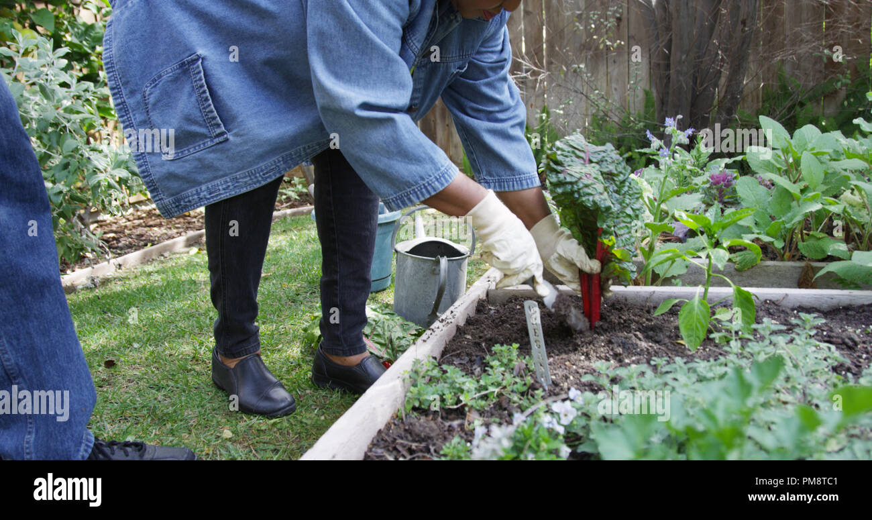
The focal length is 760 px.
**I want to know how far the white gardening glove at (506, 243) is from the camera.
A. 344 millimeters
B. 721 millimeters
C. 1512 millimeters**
C

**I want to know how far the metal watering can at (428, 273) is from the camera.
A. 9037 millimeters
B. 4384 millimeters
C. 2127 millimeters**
C

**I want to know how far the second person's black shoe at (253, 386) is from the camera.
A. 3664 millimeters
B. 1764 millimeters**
B

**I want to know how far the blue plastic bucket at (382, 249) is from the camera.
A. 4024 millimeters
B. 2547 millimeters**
B

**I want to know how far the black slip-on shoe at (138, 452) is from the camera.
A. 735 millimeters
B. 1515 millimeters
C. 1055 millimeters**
B

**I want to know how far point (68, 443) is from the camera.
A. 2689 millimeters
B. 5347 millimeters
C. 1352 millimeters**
C

